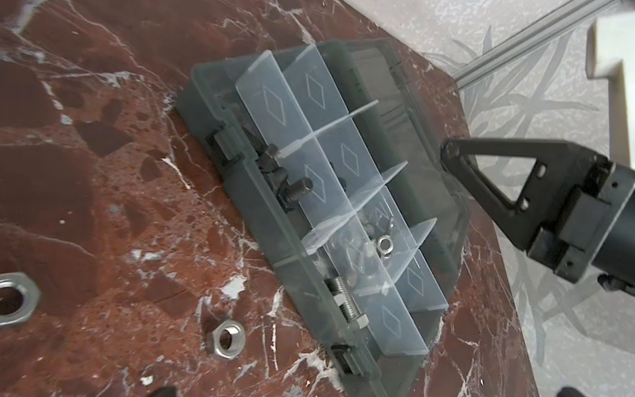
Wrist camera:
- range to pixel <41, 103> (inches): 9.9
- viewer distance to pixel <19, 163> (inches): 9.3
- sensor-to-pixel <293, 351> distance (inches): 12.3
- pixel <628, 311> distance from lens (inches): 21.9
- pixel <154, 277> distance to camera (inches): 10.3
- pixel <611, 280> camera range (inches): 8.2
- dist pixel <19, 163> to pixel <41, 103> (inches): 1.5
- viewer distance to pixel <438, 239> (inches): 17.1
